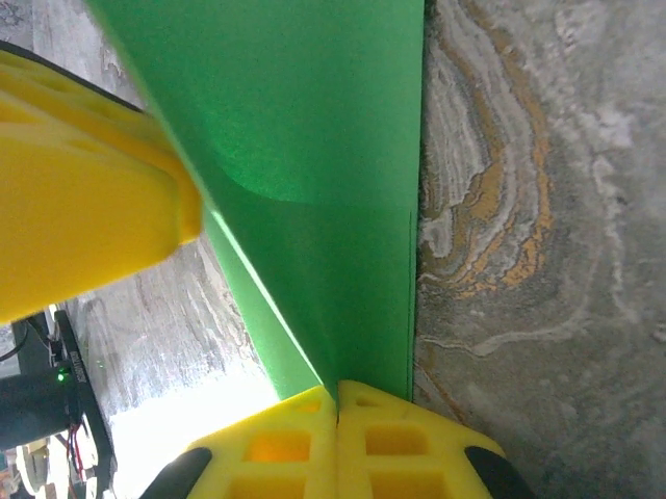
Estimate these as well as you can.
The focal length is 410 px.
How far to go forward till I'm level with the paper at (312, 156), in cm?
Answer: approx. 2.0 cm
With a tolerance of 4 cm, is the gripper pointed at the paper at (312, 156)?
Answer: no
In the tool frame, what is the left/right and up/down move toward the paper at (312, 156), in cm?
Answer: left 0.6 cm, up 5.2 cm
